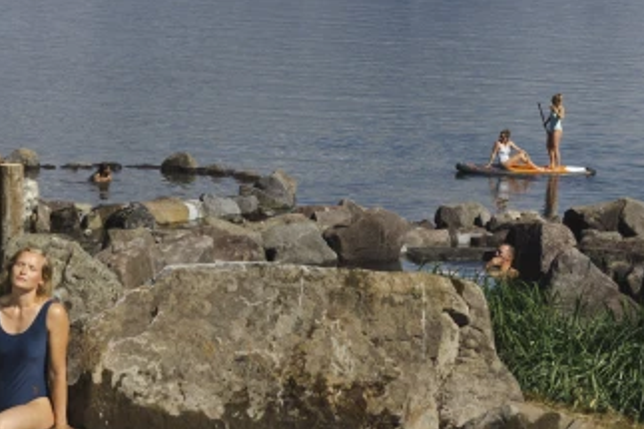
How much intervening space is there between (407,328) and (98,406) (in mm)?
3237

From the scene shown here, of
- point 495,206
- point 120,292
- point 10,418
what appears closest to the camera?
point 10,418

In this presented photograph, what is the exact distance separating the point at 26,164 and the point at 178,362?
25.7m

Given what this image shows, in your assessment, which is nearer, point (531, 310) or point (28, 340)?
point (28, 340)

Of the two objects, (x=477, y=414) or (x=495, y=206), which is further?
(x=495, y=206)

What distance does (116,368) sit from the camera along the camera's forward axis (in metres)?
17.5

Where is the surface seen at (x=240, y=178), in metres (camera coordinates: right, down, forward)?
(-1.99, -0.87, 41.71)

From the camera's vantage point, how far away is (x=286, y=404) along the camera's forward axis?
56.5 ft

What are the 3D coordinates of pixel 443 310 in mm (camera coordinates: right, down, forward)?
(1245, 980, 17468)

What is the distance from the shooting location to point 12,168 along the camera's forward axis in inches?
874

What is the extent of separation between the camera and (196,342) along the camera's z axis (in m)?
17.5

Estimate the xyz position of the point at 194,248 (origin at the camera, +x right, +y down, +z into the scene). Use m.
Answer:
(-2.18, 0.58, 29.39)

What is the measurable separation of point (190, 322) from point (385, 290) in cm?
202

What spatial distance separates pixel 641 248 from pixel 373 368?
1701cm

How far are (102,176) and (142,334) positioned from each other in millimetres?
23804

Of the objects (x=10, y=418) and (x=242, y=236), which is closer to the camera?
(x=10, y=418)

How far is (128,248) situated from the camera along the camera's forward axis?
2609cm

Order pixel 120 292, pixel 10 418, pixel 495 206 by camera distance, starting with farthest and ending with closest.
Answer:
pixel 495 206 > pixel 120 292 > pixel 10 418

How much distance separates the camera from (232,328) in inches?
686

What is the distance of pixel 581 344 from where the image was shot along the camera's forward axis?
746 inches

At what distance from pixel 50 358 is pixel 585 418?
5434 millimetres

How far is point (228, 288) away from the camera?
1751 cm

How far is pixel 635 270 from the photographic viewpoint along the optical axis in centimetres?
3087
